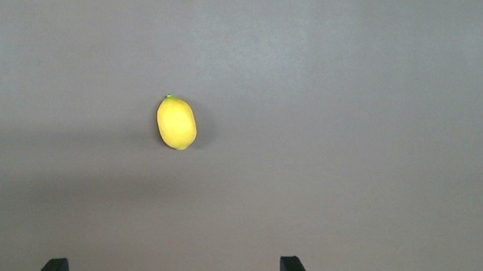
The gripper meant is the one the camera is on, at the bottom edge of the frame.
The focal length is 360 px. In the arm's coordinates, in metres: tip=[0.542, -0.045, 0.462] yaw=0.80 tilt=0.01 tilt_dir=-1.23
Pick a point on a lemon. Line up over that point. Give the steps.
Lemon: pixel (177, 126)
Going straight down, the gripper lands at: (191, 136)
Gap right in the picture ~ -0.022 m
Gap up in the picture ~ 0.017 m
Picture right, in the arm's axes = (cos(yaw), sin(yaw)) = (cos(0.80), sin(0.80)) = (0.697, 0.717)
Picture up, in the arm's axes = (-sin(yaw), cos(yaw)) = (-0.717, 0.697)
Move = gap right * picture right + gap up * picture up = -0.022 * (0.697, 0.717) + 0.017 * (-0.717, 0.697) = (-0.028, -0.004) m
Target = tip + move = (0.542, -0.045) + (-0.028, -0.004) = (0.514, -0.049) m
Length of the move = sqrt((-0.028)**2 + (-0.004)**2) = 0.028 m
Lined up before moving (within 0.02 m)? 0.028 >= 0.02, so no
